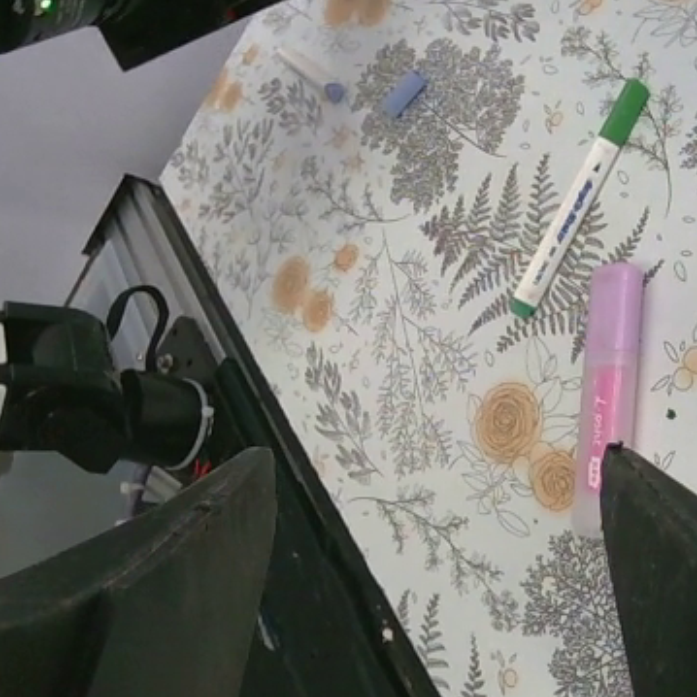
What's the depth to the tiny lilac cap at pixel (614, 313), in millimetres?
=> approx. 326mm
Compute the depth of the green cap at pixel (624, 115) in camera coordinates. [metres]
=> approx. 0.357m
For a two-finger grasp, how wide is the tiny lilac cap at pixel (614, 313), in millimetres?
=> approx. 22mm
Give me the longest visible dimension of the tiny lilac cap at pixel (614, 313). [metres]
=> approx. 0.037m
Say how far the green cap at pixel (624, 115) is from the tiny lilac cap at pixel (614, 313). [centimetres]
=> approx. 10.1cm
